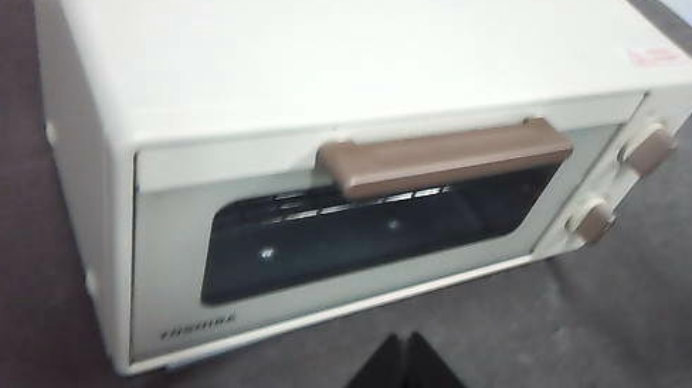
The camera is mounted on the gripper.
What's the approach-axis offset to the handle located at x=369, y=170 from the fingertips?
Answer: 15.5 centimetres forward.
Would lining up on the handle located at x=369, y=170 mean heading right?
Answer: nope
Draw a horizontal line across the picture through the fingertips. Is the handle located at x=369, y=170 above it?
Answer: Yep.
